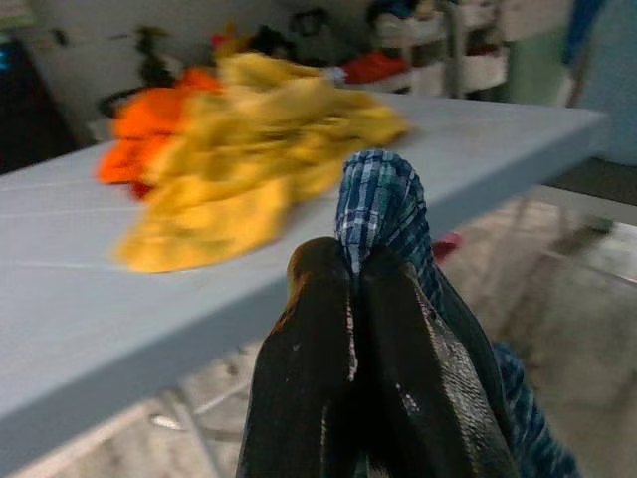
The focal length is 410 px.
lens-to-pixel (91,222) distance ... 45.3 centimeters
pixel (189,196) depth value ... 38.3 centimeters
point-to-point distance pixel (56,418)–pixel (79,382) ... 2.2 centimeters
distance camera to pixel (56,418) ... 22.7 centimeters
